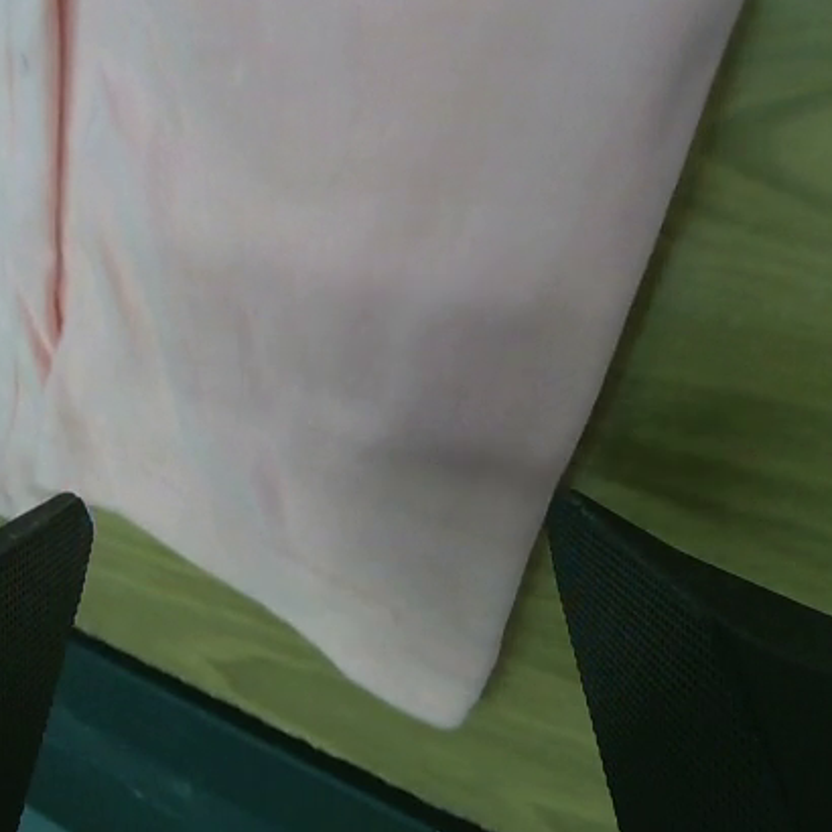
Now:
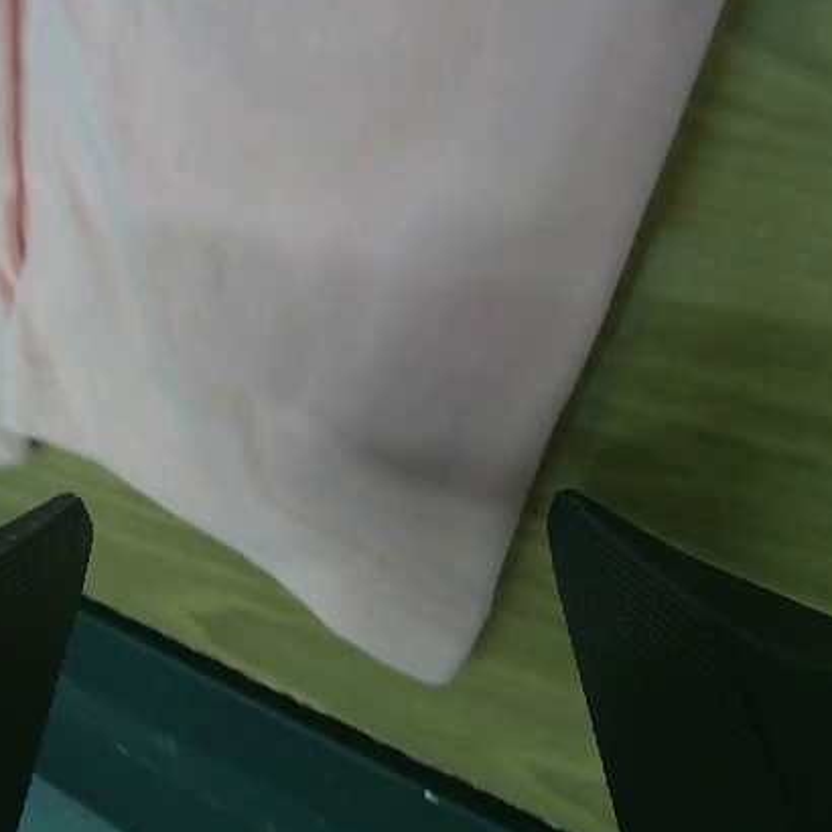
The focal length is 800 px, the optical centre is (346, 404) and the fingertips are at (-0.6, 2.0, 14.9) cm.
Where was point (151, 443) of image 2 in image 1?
[176, 498]
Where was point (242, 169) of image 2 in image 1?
[270, 251]
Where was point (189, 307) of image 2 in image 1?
[217, 374]
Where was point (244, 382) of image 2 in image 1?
[269, 445]
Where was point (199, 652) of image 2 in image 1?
[219, 698]
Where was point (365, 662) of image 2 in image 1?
[379, 707]
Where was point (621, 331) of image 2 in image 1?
[630, 375]
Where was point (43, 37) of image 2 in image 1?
[87, 137]
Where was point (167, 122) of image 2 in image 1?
[201, 210]
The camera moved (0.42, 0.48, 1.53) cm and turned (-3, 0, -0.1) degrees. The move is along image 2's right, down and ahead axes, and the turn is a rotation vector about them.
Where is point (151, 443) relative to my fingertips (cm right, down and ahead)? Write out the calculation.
Match in image 1: (176, 498)
Lens distortion: small
With the camera's turn undone = (176, 498) rotated by (3, 0, 0.1) degrees = (177, 455)
Disparity in x = 177 - 151 = 26 px
Pixels from centre = 177 - 346 = -169 px
Depth = (focal length * move right - pixels from centre * move ahead) / disparity = (800 * 0.42 - (-169) * 1.53) / 26 = (336 - (-258.57)) / 26 = 594.57 / 26 = 22.9 cm
Right of the camera = (x - centre x) * depth / focal length = (151 - 346) * 22.9 / 800 = -5.6 cm
Down from the camera = (y - centre y) * depth / focal length = (443 - 404) * 22.9 / 800 = 1.1 cm
Offset = (right, down, depth) - fingertips = (-5.6, 1.1, 22.9) - (-0.6, 2.0, 14.9) = (-5.0, -0.9, 8.0) cm
Between the fingers? no
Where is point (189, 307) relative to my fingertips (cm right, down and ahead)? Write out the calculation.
Match in image 1: (217, 374)
Lens distortion: small
With the camera's turn undone = (217, 374) rotated by (3, 0, 0.1) degrees = (217, 332)
Disparity in x = 217 - 189 = 28 px
Pixels from centre = 217 - 346 = -129 px
Depth = (focal length * move right - pixels from centre * move ahead) / disparity = (800 * 0.42 - (-129) * 1.53) / 28 = (336 - (-197.37)) / 28 = 533.37 / 28 = 19.0 cm
Right of the camera = (x - centre x) * depth / focal length = (189 - 346) * 19.0 / 800 = -3.7 cm
Down from the camera = (y - centre y) * depth / focal length = (307 - 404) * 19.0 / 800 = -2.3 cm
Offset = (right, down, depth) - fingertips = (-3.7, -2.3, 19.0) - (-0.6, 2.0, 14.9) = (-3.1, -4.3, 4.1) cm
Between the fingers? no
